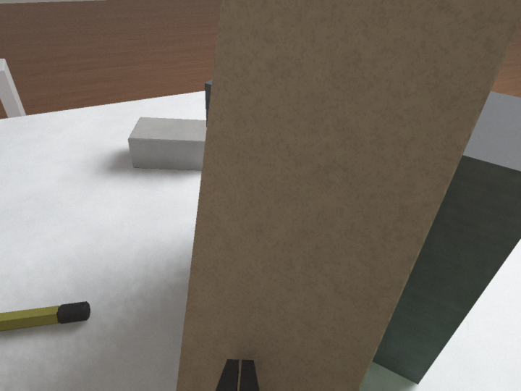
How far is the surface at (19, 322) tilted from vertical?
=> 31 degrees
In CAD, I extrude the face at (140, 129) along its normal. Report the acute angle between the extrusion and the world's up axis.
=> 0 degrees
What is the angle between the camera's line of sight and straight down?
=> 52 degrees
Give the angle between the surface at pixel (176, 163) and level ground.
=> 90 degrees
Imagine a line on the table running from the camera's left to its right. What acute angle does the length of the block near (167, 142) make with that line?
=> 1 degree
